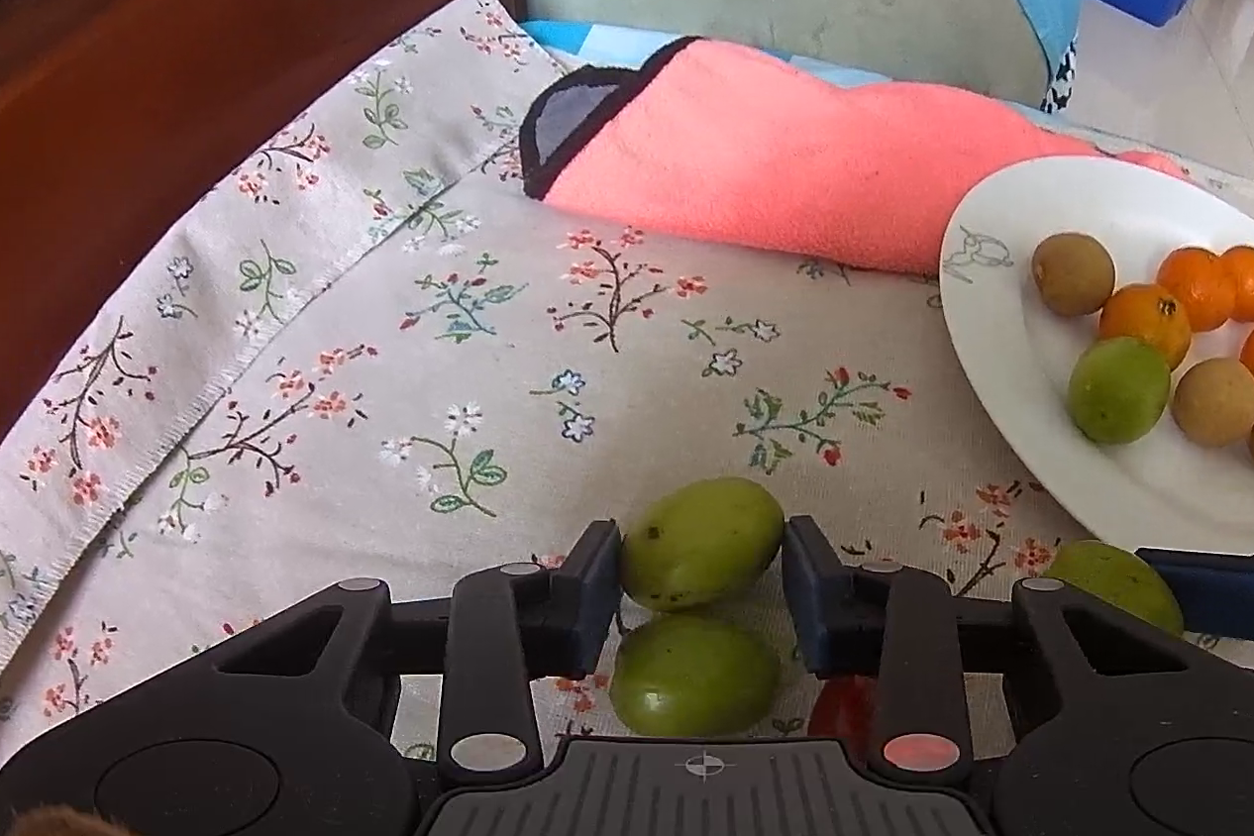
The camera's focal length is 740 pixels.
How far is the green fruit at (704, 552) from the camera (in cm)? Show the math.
True size ≈ 2.4 cm
Edges: (683, 486), (721, 601)
Apparent size = √((721 - 683)² + (601 - 486)²) = 121 px
Distance = focal length · true size / apparent size = 740 · 2.4 / 121 = 14.7 cm
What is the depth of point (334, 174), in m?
0.252
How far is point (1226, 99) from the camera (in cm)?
115.9
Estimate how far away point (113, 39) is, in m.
0.167
